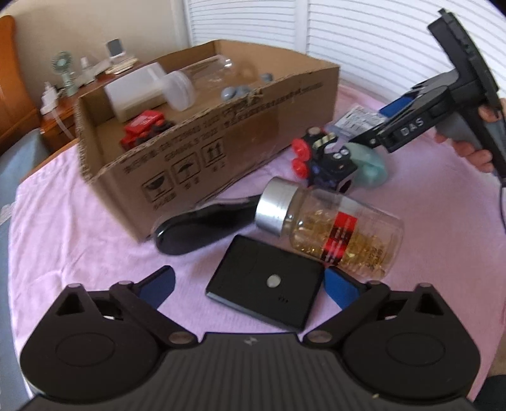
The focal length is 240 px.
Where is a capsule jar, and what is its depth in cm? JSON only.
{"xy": [335, 227], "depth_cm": 12.8}
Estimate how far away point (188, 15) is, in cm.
84.6
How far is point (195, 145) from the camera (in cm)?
15.1
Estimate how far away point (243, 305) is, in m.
0.14
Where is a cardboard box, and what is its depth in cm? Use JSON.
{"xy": [221, 133], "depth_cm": 16.0}
